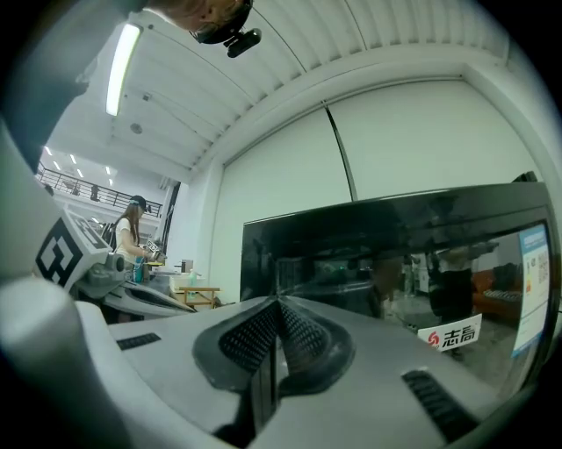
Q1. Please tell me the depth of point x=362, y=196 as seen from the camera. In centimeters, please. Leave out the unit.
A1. 78.0

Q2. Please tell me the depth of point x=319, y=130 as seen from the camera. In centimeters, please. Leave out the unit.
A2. 107.9

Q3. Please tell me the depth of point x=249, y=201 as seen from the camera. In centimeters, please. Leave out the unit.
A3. 138.4

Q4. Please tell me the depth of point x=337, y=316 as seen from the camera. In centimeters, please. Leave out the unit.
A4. 7.3

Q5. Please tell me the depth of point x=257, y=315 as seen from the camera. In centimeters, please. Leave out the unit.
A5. 8.1

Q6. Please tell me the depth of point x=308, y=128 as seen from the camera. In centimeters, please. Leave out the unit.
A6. 115.8

